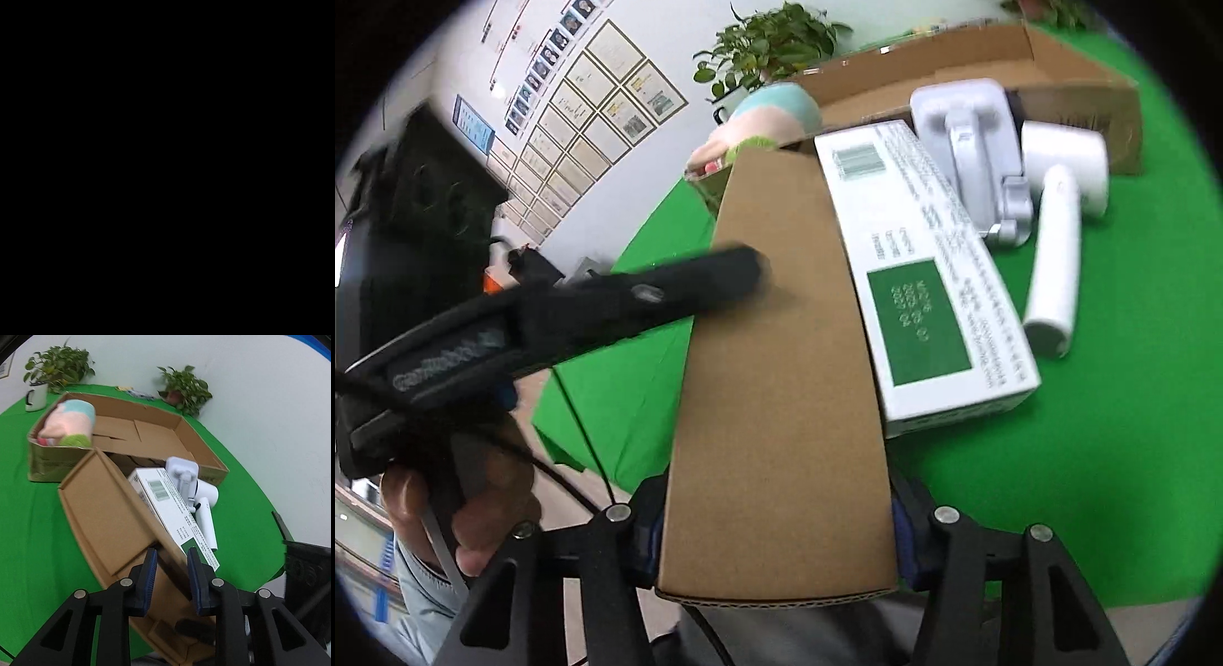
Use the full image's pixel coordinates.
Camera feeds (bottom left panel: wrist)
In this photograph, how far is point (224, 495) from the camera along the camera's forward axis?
49.5 centimetres

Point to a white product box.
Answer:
(172, 508)

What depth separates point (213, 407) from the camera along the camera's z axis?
95.0cm

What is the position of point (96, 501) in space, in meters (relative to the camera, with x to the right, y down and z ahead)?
(-0.085, 0.000, 0.180)

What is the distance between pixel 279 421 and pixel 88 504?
859 millimetres

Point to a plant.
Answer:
[62,365]

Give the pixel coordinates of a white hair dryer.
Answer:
(205, 508)

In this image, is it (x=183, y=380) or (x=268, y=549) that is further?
(x=183, y=380)

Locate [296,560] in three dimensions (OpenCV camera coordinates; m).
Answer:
(0.099, 0.043, 0.081)

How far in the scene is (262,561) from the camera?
14.11 inches

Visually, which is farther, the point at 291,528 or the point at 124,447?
the point at 291,528

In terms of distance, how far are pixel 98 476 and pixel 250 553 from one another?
397 millimetres

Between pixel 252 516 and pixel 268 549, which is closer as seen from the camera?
pixel 268 549

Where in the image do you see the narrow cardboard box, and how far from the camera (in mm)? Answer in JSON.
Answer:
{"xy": [110, 518], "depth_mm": 169}

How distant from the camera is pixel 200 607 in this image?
0.062 meters

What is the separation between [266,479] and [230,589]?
75.8cm

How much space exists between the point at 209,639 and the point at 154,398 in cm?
129.6

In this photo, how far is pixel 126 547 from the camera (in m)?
0.156

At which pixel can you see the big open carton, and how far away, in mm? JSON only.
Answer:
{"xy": [197, 447], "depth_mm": 505}

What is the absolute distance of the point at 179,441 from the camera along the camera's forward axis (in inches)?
22.52

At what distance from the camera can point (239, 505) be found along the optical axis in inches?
19.59

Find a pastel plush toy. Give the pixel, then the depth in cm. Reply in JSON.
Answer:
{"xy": [70, 424], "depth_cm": 23.8}

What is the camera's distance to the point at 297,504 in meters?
0.508
